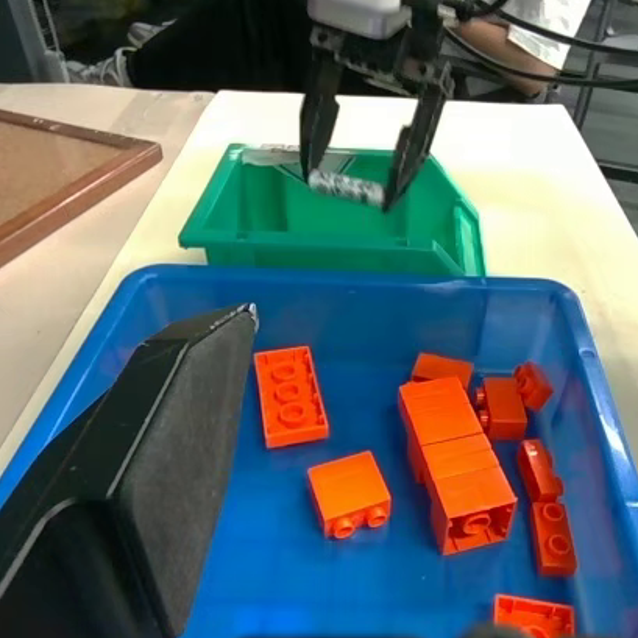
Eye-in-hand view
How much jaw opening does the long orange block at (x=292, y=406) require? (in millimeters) ~29 mm
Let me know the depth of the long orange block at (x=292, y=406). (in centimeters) ~29.9 cm
